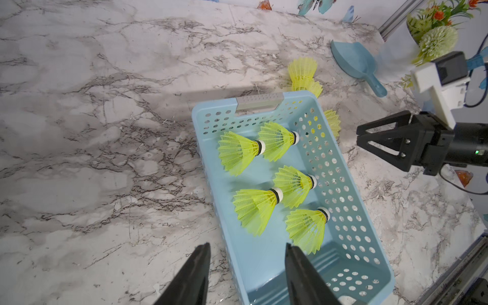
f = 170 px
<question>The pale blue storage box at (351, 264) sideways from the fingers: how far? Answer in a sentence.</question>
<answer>It comes to 17.2 cm right.</answer>
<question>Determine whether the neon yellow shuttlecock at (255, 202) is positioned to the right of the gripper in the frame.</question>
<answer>Yes.</answer>
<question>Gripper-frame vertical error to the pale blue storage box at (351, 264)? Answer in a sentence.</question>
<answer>Shift 18.7 cm down.</answer>
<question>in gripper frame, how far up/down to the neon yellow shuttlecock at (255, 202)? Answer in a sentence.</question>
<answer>You'd move 7.7 cm down.</answer>
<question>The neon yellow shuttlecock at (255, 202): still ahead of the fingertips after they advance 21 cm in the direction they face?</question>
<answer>No.</answer>
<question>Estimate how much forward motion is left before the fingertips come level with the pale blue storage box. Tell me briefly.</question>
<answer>Approximately 11.2 cm.</answer>
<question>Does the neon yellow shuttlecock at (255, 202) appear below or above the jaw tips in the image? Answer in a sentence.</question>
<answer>In the image, the neon yellow shuttlecock at (255, 202) is above the jaw tips.</answer>
